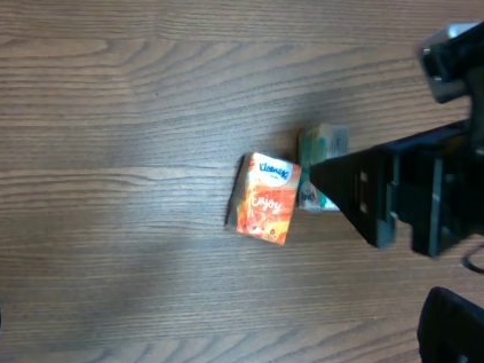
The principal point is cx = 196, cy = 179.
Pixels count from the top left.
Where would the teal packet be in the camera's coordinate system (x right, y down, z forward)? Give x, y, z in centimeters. (11.0, -3.4, 32.3)
